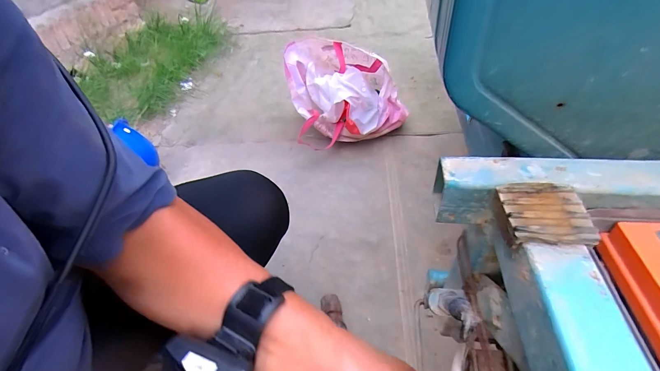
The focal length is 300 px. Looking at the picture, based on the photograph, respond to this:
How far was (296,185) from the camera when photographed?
87.7 cm

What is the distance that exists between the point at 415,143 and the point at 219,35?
5.211 feet

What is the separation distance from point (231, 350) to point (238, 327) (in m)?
0.017

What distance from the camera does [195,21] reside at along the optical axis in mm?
1795

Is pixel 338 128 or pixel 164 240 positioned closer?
pixel 164 240

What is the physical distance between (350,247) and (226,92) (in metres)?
0.955

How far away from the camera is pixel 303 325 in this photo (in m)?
0.234

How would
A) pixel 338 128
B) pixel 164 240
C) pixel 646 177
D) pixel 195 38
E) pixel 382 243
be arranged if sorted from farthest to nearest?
pixel 195 38
pixel 338 128
pixel 382 243
pixel 164 240
pixel 646 177

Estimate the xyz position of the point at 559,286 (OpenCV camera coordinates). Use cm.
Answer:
(10.5, 4.6, 13.9)

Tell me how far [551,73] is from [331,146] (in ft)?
2.431

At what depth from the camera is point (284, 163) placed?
3.175 feet

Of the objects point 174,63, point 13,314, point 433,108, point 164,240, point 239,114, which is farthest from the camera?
point 174,63

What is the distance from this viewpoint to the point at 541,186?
176 millimetres

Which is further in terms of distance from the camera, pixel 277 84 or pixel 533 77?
pixel 277 84

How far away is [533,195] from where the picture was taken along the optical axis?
0.171 m

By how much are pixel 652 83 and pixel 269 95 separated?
1.263 metres

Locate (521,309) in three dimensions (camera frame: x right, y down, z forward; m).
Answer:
(0.100, 0.065, 0.159)

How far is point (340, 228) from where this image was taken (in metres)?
0.743

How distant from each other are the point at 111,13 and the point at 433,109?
181.7 cm

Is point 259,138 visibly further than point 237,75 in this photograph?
No

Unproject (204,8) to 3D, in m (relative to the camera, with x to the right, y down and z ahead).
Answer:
(-0.878, -1.238, 2.122)

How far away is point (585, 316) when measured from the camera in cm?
12.9

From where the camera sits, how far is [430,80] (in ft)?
3.717
